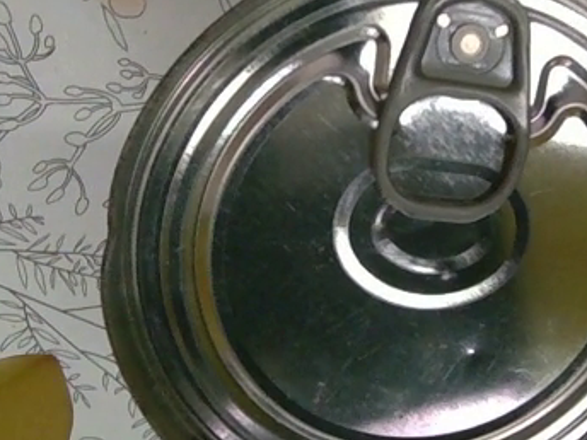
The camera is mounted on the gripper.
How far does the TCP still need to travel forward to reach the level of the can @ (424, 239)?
0.005 m
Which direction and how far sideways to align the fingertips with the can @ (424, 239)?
0.003 m right
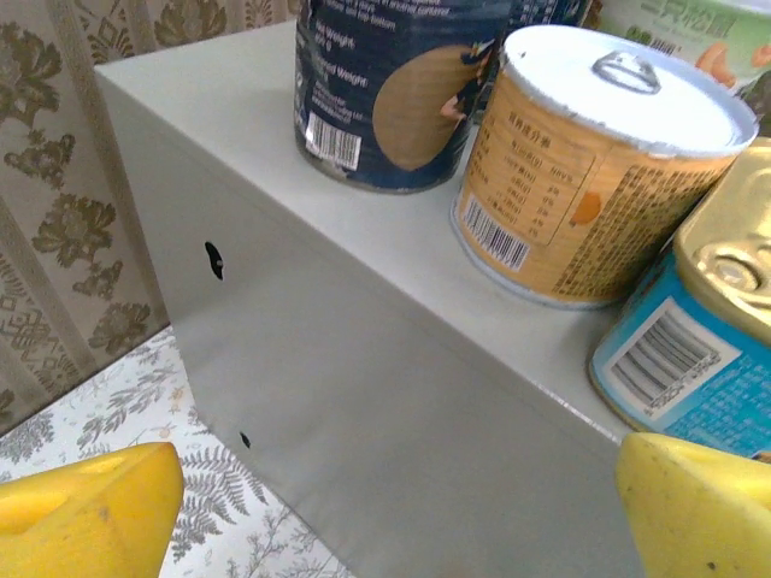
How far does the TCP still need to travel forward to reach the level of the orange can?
0.053 m
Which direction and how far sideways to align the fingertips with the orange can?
0.050 m right
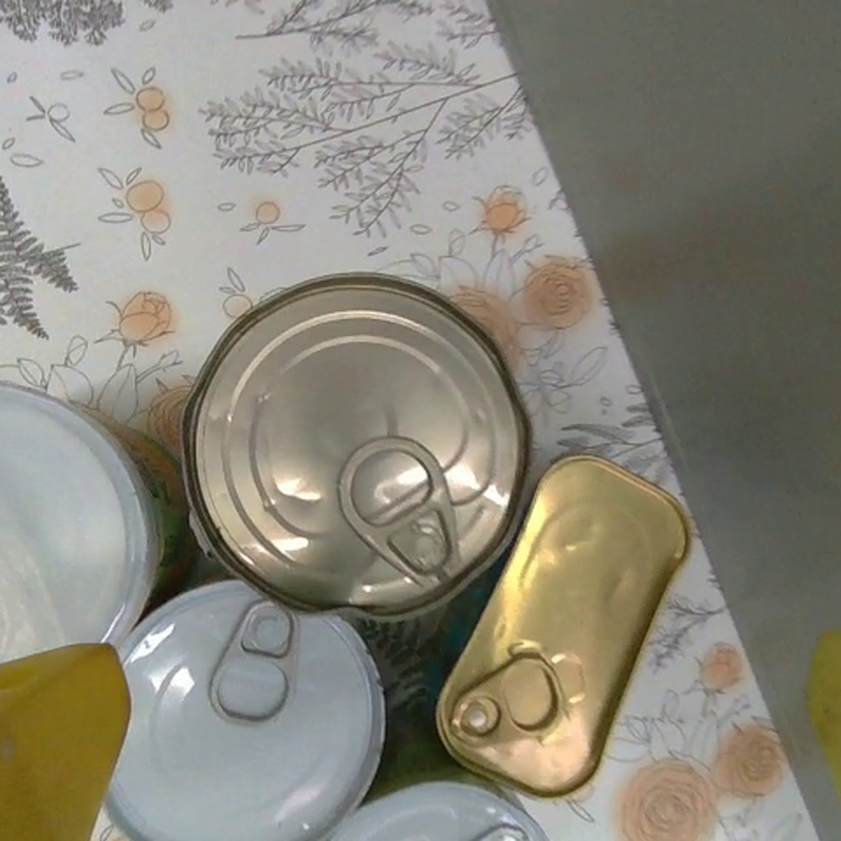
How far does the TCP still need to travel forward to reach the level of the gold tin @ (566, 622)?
0.092 m
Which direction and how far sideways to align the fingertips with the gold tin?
0.033 m right
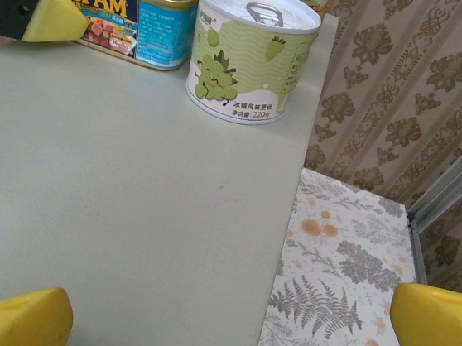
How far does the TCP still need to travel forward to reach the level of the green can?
0.120 m
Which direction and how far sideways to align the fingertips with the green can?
0.012 m right
